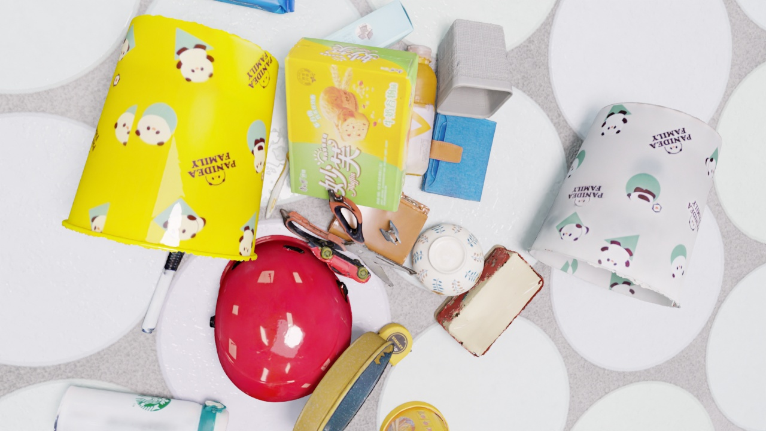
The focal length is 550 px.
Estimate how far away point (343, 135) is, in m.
0.695
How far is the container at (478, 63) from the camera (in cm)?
80.8
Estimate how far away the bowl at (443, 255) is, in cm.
83.9
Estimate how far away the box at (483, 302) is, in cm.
87.7
